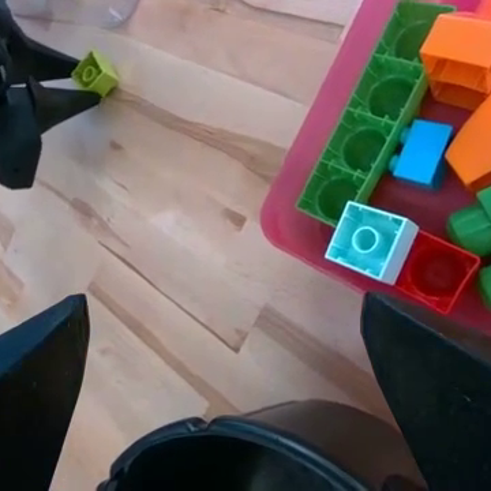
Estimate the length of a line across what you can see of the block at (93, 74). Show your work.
Actual span ≈ 3.8 cm
Edge pixels: (80, 61), (111, 91)
Span in the image = √((111 - 80)² + (91 - 61)²) = 43 px
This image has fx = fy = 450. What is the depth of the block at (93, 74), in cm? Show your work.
Distance from the camera = focal length × actual span / span in the image = 450 × 3.8 / 43 = 39.8 cm
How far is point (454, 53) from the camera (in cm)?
19.8
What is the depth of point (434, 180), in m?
0.232
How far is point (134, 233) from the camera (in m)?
0.381
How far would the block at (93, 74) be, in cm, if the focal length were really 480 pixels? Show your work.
Distance from the camera = focal length × actual span / span in the image = 480 × 3.8 / 43 = 42.4 cm
